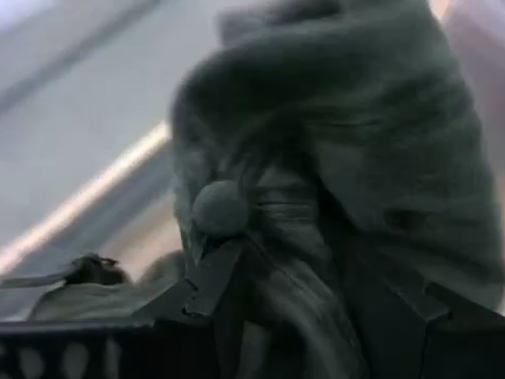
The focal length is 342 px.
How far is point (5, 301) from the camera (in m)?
0.197
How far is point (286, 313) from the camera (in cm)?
8.9
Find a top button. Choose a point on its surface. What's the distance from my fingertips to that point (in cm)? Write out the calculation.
Where the fingertips would meet: pixel (299, 252), depth: about 11.0 cm
Top button: pixel (218, 206), depth: about 9.4 cm
Forward = object depth - fingertip depth = 9.4 - 11.0 = -1.6 cm
Right of the fingertips: about -2.4 cm
Down from the fingertips: about -1.5 cm
Straight-line distance = sqrt(forward^2 + right^2 + down^2) = sqrt((-1.6)^2 + (-2.4)^2 + (-1.5)^2) = 3.3 cm
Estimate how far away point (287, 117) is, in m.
0.100
